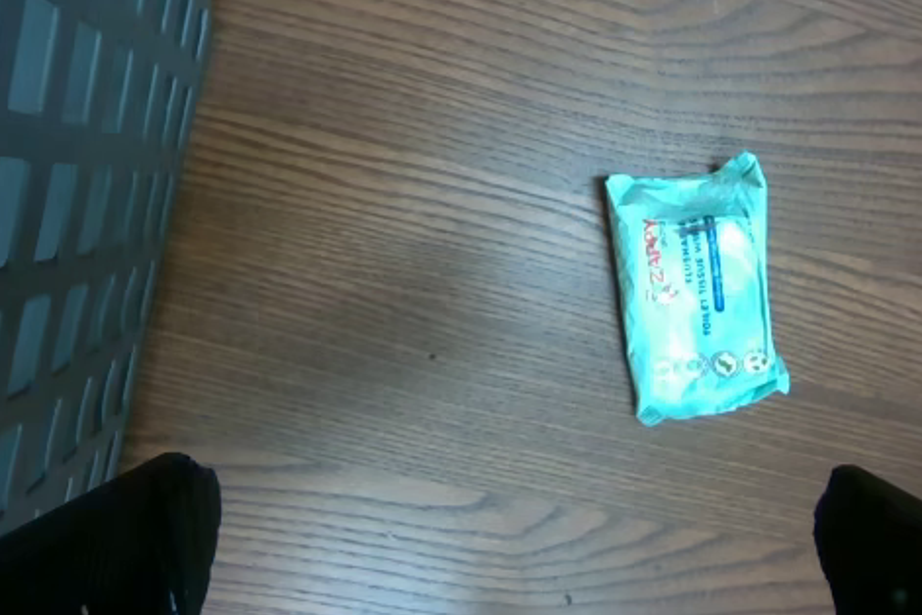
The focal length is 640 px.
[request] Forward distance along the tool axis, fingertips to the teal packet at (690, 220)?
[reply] Around 219 mm to go.
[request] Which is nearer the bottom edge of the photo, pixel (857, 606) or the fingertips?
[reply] Pixel (857, 606) is nearer the bottom of the photo than the fingertips.
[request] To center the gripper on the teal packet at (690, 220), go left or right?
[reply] My answer: right.
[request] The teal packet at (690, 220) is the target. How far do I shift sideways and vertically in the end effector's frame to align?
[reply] It's 87 mm to the right and 43 mm down in the gripper's frame.
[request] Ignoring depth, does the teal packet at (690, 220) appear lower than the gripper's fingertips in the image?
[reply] No.
